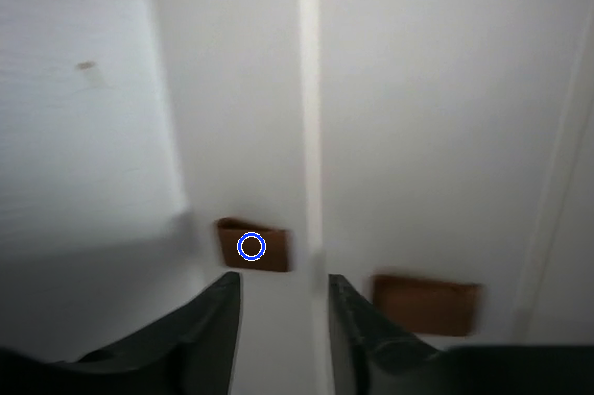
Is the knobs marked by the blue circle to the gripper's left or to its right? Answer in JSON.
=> {"estimate": "left"}
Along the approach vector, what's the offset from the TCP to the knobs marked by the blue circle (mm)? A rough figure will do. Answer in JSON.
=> {"estimate_mm": 28}
